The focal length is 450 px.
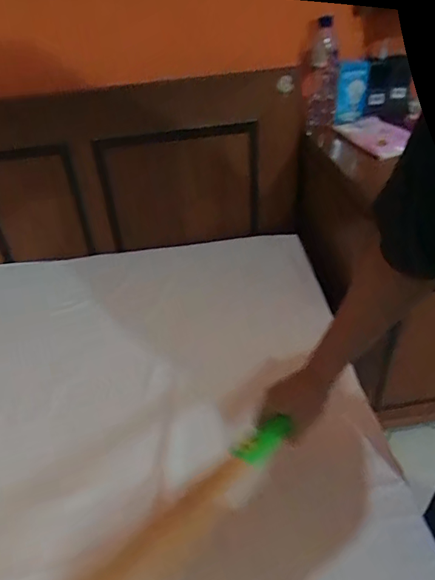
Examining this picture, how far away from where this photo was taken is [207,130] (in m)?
1.003

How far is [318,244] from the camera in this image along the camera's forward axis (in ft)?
3.591

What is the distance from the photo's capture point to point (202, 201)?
3.584 feet

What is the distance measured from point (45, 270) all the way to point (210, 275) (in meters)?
0.431

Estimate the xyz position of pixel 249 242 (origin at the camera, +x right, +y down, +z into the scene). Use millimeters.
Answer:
(82, -123, 1161)

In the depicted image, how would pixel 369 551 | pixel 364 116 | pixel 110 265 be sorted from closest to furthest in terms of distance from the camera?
pixel 369 551
pixel 364 116
pixel 110 265

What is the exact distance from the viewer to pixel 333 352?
586mm

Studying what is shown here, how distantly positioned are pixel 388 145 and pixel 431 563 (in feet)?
2.446

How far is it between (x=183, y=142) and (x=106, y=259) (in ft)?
1.173

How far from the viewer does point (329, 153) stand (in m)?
1.111

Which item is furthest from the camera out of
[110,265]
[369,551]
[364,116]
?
[110,265]

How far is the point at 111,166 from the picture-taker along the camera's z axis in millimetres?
1085

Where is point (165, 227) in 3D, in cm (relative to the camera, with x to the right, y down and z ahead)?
(-12.7, -15.5, 110.2)

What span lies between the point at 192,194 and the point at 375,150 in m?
0.416

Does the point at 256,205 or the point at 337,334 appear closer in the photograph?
the point at 337,334

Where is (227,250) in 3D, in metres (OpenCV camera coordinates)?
(0.027, -0.102, 1.153)

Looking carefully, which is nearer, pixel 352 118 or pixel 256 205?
pixel 352 118

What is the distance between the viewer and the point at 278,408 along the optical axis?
1.901ft

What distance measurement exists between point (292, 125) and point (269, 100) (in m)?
0.083

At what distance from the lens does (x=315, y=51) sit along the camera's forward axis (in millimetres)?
1025

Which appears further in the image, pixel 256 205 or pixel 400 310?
pixel 256 205

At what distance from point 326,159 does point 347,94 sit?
0.493 ft

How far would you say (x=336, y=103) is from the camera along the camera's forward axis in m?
1.097
